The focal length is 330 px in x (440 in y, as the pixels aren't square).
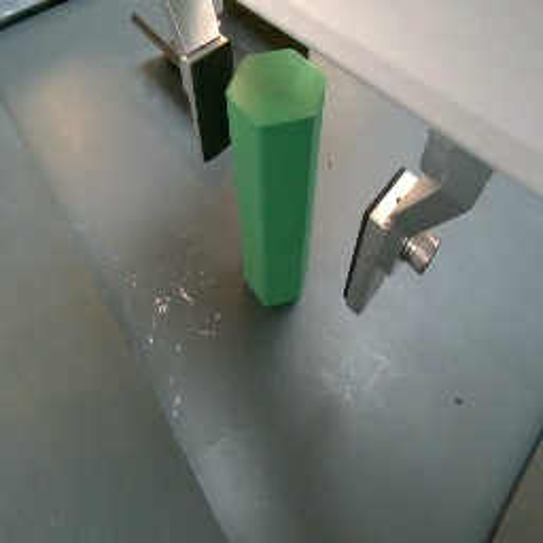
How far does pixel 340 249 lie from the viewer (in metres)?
0.220

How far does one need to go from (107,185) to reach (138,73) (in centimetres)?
11.3

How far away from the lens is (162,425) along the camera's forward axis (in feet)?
0.532

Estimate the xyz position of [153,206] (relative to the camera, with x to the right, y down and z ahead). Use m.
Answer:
(-0.081, -0.035, 0.241)

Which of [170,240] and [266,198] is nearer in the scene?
[266,198]

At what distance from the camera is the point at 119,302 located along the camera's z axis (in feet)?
0.682

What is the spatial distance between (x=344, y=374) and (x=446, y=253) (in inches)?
3.79

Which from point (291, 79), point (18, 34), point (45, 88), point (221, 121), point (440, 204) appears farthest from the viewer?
point (18, 34)

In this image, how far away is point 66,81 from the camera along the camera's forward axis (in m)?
0.314

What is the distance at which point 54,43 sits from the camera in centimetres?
34.5

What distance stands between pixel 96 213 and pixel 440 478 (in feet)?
0.815

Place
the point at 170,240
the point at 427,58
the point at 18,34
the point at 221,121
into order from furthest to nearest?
the point at 18,34
the point at 170,240
the point at 221,121
the point at 427,58

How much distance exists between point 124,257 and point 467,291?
22.2cm

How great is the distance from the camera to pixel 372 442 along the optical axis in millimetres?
168

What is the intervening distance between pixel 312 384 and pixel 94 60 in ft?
1.051

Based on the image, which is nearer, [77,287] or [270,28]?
[77,287]

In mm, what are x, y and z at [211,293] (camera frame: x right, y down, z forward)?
(-34, 11, 209)

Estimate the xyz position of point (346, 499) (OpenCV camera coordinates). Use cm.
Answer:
(3.9, 8.2, 15.7)

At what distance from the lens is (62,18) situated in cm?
36.7

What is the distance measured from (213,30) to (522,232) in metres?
0.219

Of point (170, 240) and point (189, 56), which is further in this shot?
point (170, 240)

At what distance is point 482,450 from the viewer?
0.164 metres

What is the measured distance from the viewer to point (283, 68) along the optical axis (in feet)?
0.444
